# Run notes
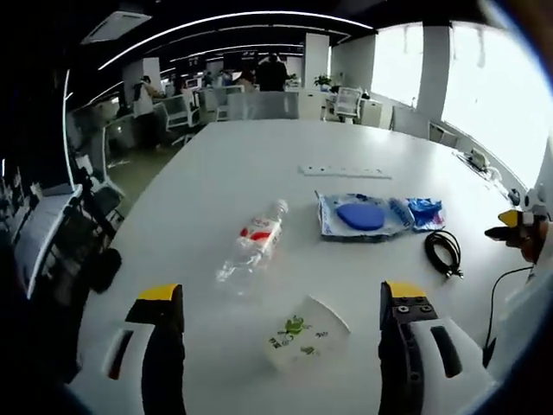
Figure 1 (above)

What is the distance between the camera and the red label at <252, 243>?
0.241m
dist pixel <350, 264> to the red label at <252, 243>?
0.161m
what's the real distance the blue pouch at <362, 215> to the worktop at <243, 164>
0.354m
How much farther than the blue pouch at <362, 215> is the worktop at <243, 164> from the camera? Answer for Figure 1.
0.174m
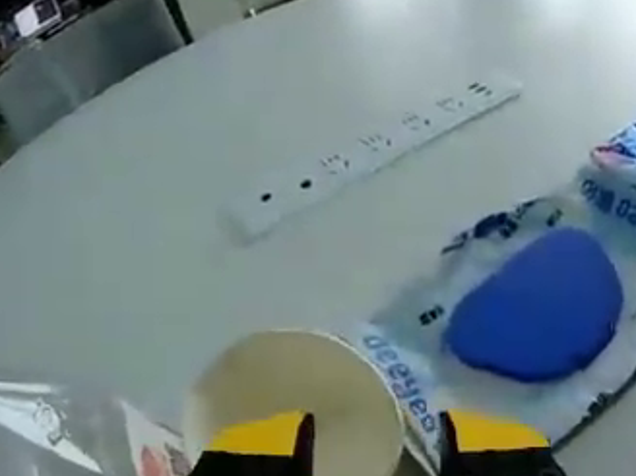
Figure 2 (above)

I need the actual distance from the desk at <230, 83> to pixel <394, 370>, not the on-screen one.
0.450m
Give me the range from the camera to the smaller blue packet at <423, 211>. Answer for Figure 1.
0.338m
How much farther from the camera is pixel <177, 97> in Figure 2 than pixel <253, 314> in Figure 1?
0.320m
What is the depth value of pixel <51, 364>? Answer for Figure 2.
0.265m
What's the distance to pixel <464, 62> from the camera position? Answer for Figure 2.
0.403m
